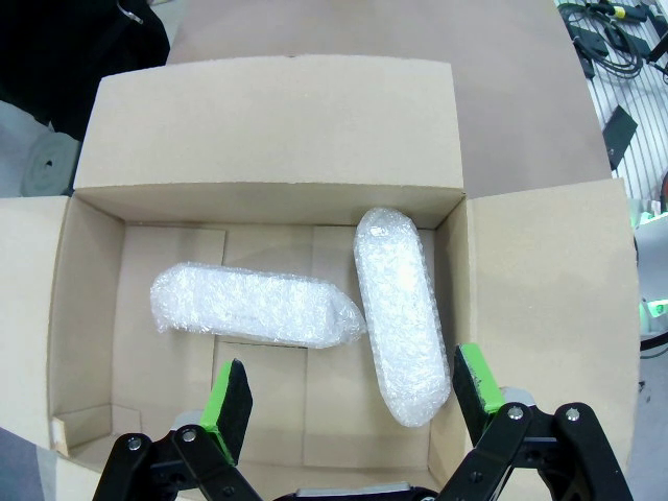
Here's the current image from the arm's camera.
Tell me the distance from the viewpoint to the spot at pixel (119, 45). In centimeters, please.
Around 49.1 centimeters
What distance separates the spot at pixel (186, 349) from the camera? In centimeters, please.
Around 35.9 centimeters
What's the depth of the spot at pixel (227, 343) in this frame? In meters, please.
Around 0.359 meters
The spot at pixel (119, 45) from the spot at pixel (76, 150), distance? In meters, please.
Around 0.650 meters
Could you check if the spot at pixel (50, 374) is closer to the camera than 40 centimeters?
Yes
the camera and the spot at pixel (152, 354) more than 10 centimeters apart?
Yes
